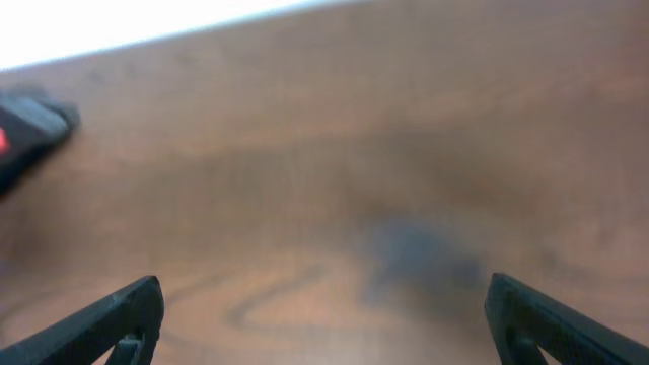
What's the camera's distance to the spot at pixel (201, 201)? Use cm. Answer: 42.1 cm, roughly.
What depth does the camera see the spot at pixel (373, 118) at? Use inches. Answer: Close to 17.0 in.
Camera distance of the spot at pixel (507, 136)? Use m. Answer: Estimated at 0.378 m.
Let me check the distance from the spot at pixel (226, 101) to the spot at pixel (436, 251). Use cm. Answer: Just about 37.5 cm.
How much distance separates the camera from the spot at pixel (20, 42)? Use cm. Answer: Around 69.2 cm.
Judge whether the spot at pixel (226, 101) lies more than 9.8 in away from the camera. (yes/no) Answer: Yes
